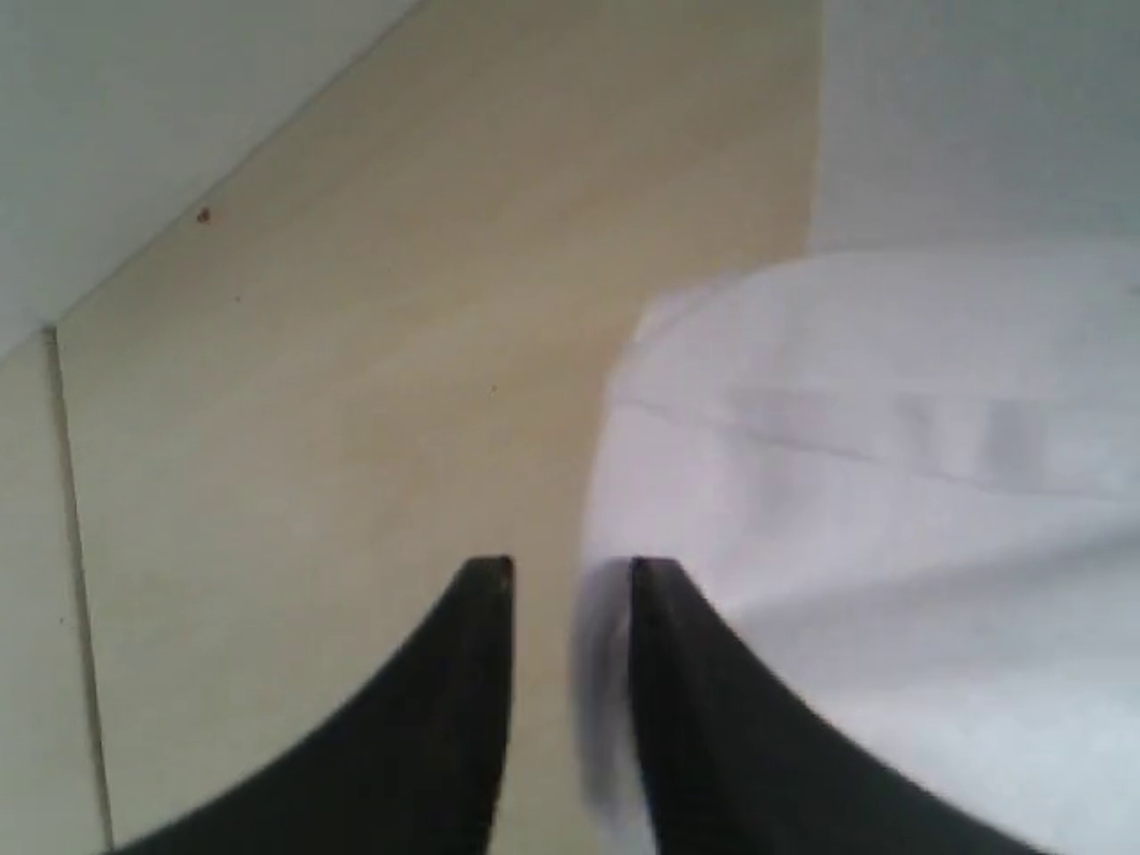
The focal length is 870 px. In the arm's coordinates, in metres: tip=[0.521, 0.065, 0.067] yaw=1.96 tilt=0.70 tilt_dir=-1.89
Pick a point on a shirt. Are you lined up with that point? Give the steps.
Shirt: pixel (893, 533)
Going straight down, the gripper lands at: (801, 557)
Offset right in the image: about 0.020 m
Offset up in the image: about 0.007 m
Image right, in the arm's axes = (cos(yaw), sin(yaw)) = (cos(1.96), sin(1.96)) = (-0.379, 0.925)
Image up, in the arm's axes = (-sin(yaw), cos(yaw)) = (-0.925, -0.379)
Move = offset right * image right + offset up * image up = 0.020 * (-0.379, 0.925) + 0.007 * (-0.925, -0.379) = (-0.014, 0.016) m
Goal = tip + move = (0.521, 0.065) + (-0.014, 0.016) = (0.507, 0.081) m
Length of the move = sqrt((-0.014)^2 + 0.016^2) = 0.021 m
Lined up (within 0.02 m)? 0.021 >= 0.02, so no
